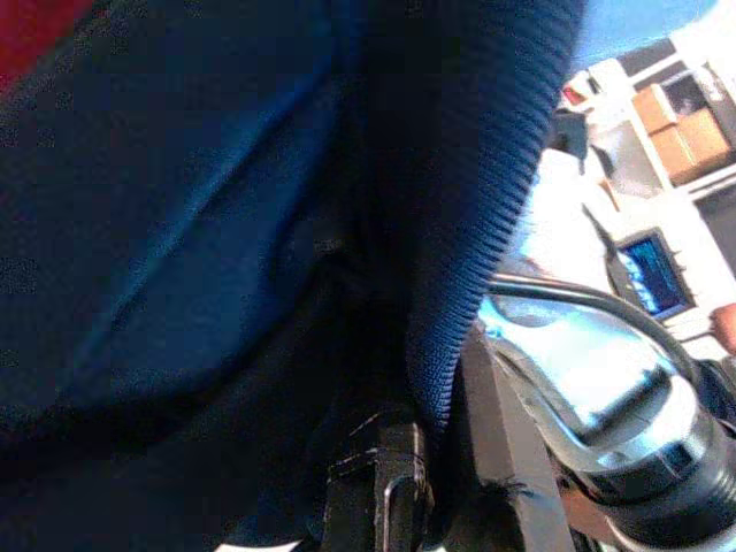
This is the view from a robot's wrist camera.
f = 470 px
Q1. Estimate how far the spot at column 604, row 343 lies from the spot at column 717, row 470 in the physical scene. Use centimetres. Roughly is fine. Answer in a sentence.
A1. I get 7 cm.

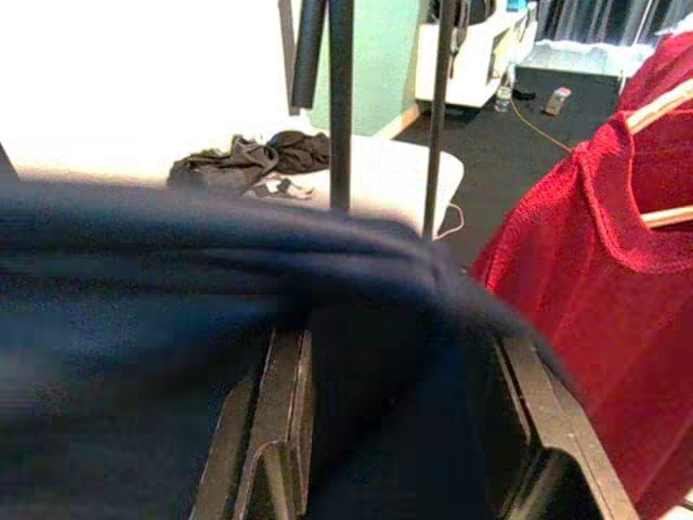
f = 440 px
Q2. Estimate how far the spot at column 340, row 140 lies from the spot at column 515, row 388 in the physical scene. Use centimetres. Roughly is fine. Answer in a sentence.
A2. I get 32 cm.

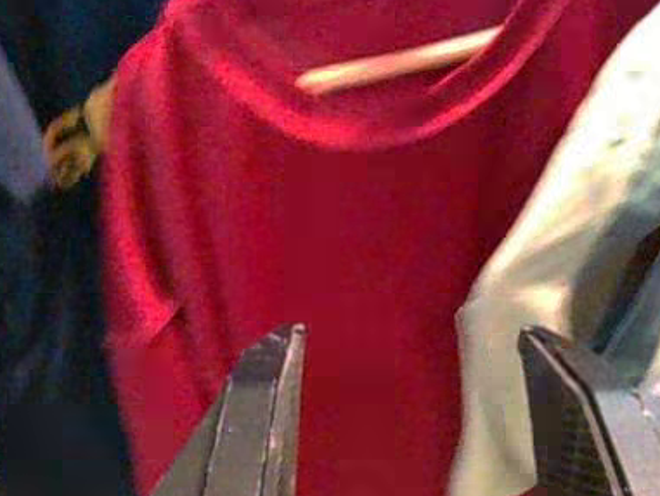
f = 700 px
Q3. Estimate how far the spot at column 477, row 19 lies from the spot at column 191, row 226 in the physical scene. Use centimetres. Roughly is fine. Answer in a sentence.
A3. I get 15 cm.

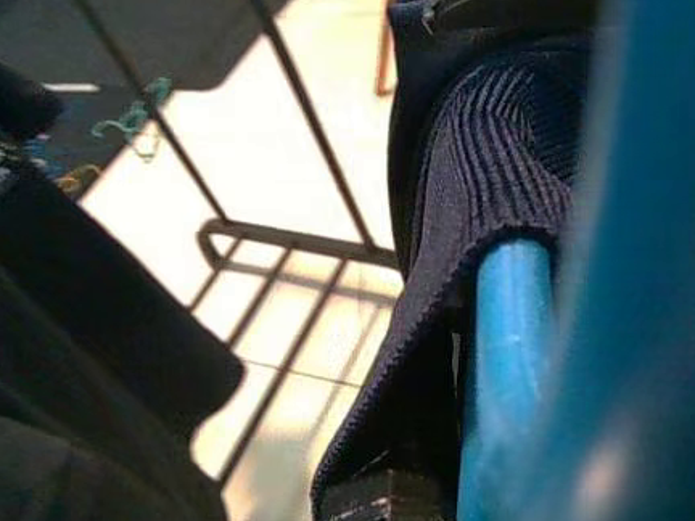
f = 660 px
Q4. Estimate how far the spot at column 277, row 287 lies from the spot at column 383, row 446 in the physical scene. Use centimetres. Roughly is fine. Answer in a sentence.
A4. I get 111 cm.

